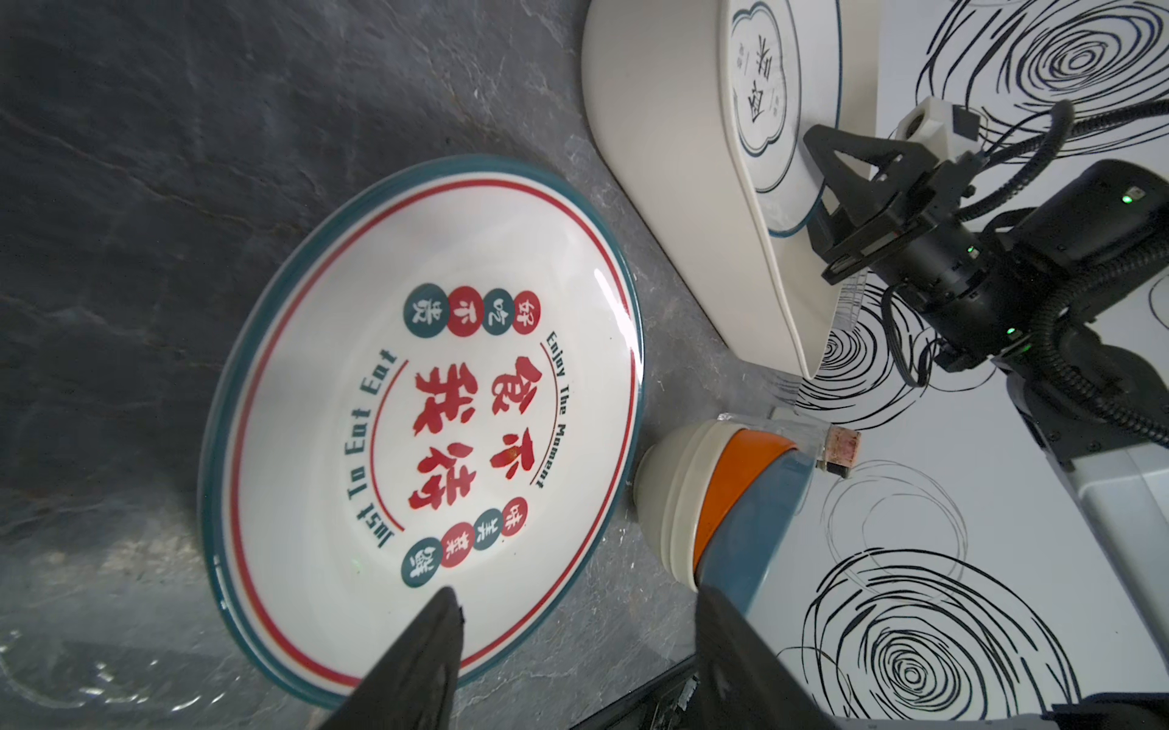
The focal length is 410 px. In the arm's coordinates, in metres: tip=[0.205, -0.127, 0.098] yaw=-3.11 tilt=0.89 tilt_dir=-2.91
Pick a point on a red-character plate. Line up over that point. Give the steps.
Red-character plate: pixel (428, 406)
Where the gripper would land: (385, 472)
Offset right in the picture ≈ 0.020 m
Offset up in the picture ≈ 0.017 m
Picture right, in the arm's axes = (cos(yaw), sin(yaw)) = (cos(-3.11), sin(-3.11)) = (-1.000, -0.032)
Picture up, in the arm's axes = (-sin(yaw), cos(yaw)) = (0.032, -1.000)
Move = offset right × picture right + offset up × picture up = 0.020 × (-1.000, -0.032) + 0.017 × (0.032, -1.000) = (-0.019, -0.018) m
New position = tip + move = (0.205, -0.127) + (-0.019, -0.018) = (0.186, -0.145) m
Length of the move = √((-0.019)² + (-0.018)²) = 0.026 m
Lined up already (within 0.02 m)? 0.026 ≥ 0.02, so no
